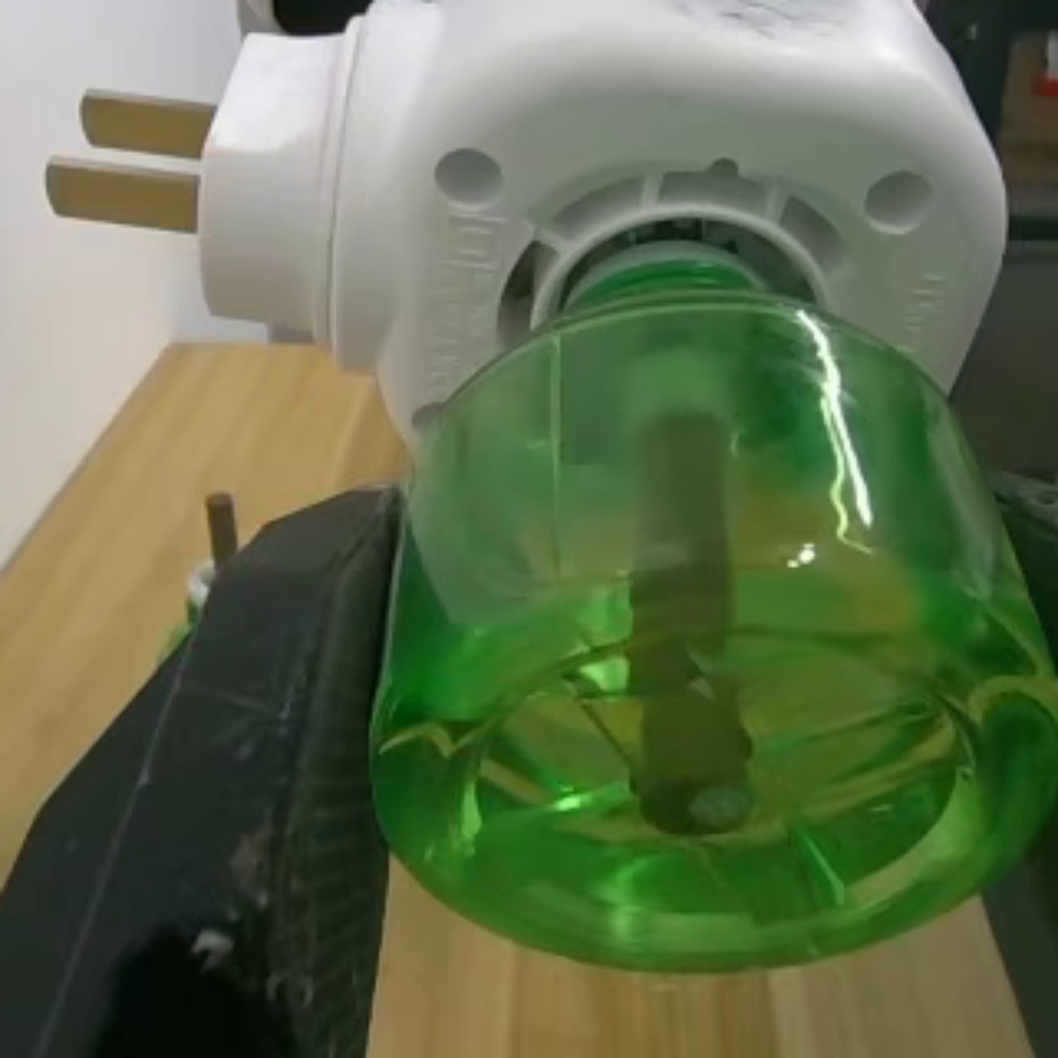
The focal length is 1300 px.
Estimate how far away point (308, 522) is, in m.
0.085
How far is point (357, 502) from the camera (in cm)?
8.7
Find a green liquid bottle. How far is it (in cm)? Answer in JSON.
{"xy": [723, 706], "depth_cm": 7.3}
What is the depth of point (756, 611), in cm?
7.0
